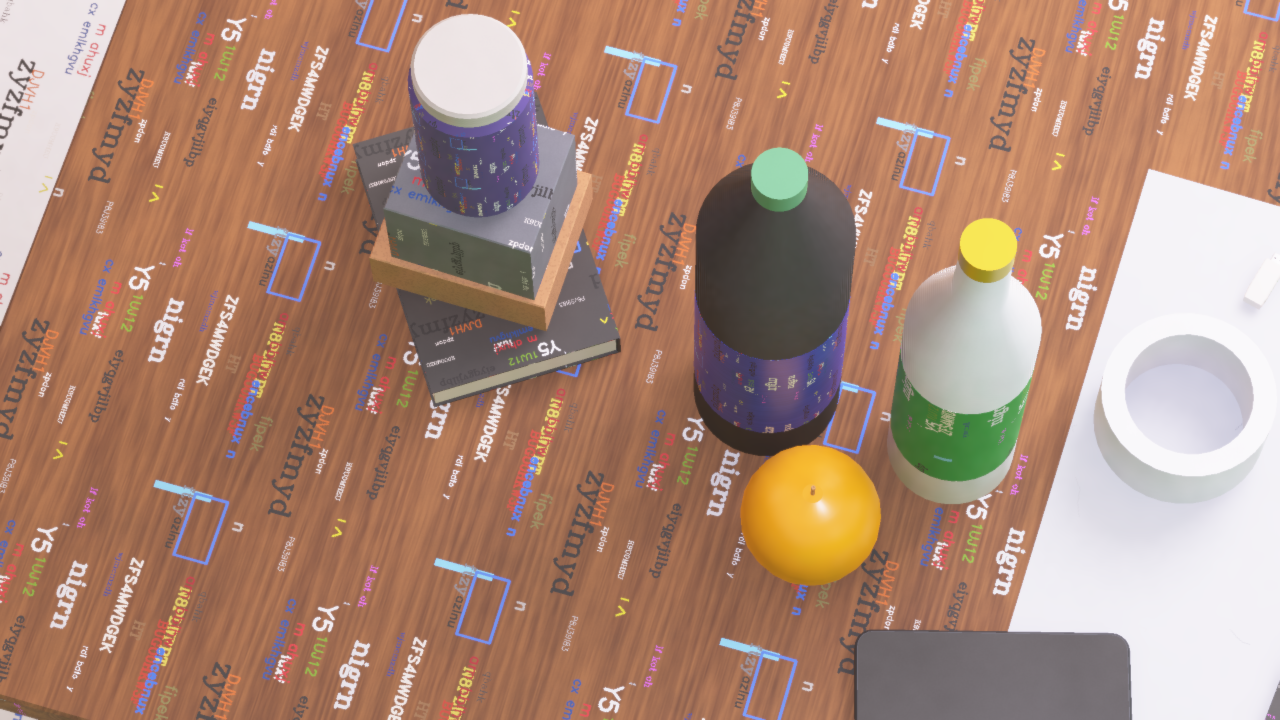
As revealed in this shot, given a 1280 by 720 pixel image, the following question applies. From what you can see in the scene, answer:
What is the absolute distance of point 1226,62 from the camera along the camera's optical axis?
2408 millimetres

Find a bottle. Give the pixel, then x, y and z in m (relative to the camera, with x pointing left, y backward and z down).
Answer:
(964, 371), at (-0.178, -2.119, 0.006)

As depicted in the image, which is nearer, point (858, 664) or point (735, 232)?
point (735, 232)

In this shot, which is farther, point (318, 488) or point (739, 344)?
point (318, 488)

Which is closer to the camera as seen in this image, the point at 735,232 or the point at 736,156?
the point at 735,232

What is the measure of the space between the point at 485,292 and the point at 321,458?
0.466 feet

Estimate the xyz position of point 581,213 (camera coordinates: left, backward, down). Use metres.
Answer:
(0.035, -2.322, -0.088)

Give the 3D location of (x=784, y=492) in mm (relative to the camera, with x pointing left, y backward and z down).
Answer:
(-83, -2227, 76)

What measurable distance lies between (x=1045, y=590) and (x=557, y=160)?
383mm

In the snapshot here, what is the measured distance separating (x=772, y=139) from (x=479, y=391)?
24.4 cm

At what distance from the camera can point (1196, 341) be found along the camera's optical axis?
7.537 ft

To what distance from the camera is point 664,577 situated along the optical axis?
228.6cm

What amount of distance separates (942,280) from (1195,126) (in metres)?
0.344

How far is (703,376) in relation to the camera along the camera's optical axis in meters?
2.256

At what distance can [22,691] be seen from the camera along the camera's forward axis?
2.263 m

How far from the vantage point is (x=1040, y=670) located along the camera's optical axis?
2.254 meters

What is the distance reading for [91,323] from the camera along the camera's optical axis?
2349 mm

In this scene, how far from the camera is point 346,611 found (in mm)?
2280
